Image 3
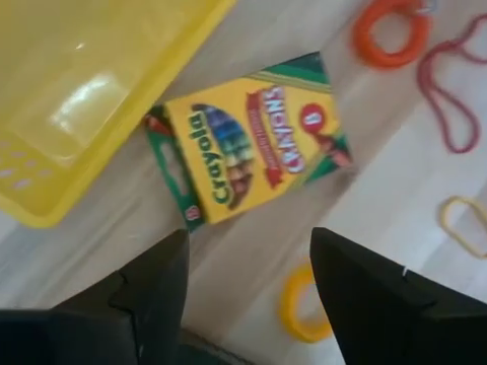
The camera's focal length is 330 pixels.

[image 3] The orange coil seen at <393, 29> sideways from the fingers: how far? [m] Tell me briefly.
Roughly 0.101 m to the right for the orange coil seen at <393, 29>.
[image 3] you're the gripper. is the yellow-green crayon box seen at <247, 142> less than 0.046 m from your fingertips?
No
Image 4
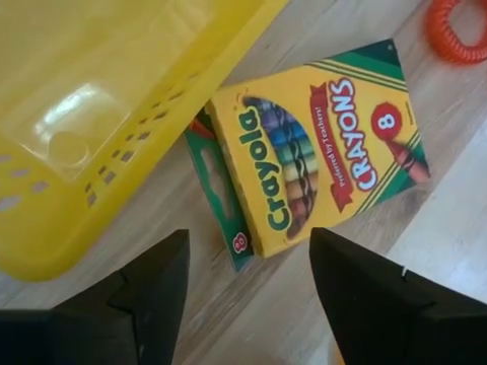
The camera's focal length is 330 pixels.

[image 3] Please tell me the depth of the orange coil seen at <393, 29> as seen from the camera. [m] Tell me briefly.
About 0.215 m from the camera.
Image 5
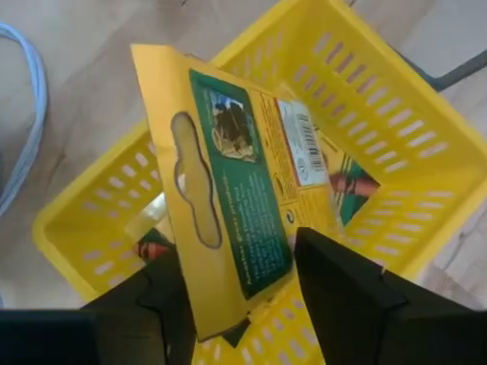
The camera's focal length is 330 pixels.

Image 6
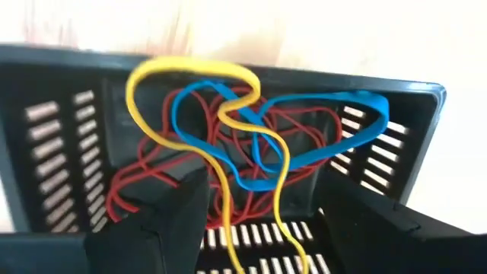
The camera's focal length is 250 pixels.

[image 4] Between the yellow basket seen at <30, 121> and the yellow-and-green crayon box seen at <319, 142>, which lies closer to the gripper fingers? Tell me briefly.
The yellow-and-green crayon box sits closer.
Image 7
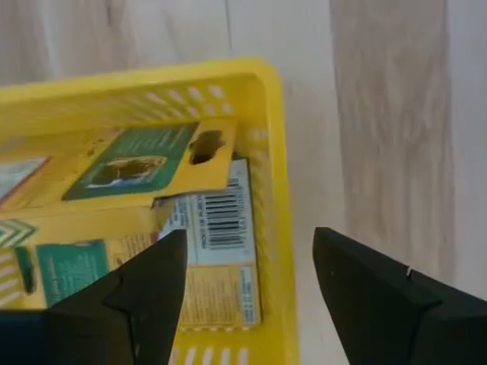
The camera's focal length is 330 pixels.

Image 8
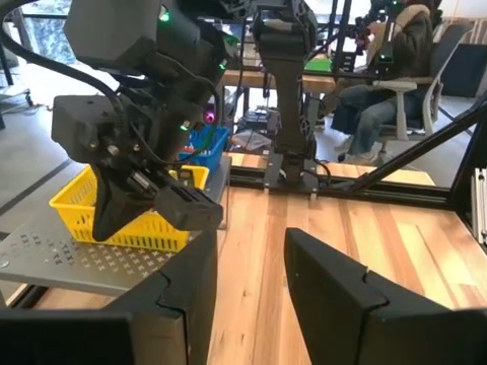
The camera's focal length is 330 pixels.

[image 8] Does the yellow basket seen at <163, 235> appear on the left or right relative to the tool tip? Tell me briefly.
For the yellow basket seen at <163, 235>, it's left.
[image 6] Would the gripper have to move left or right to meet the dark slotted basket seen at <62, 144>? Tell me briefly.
The answer is left.
